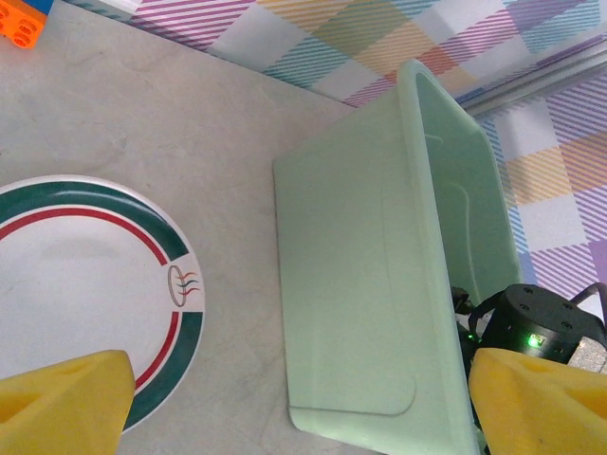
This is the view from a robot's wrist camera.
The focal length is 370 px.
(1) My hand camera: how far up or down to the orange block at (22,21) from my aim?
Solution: Up 8.9 cm.
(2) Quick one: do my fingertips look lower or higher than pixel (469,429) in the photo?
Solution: Higher.
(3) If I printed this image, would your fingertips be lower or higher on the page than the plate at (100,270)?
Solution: Lower.
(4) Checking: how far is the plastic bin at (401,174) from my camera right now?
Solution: Around 30.4 cm.
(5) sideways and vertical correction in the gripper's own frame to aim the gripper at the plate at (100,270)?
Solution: Left 14.9 cm; down 7.8 cm.
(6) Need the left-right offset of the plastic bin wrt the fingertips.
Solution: Right 8.4 cm.
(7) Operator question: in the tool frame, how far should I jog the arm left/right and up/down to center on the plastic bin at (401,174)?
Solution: Right 8.4 cm; down 2.2 cm.
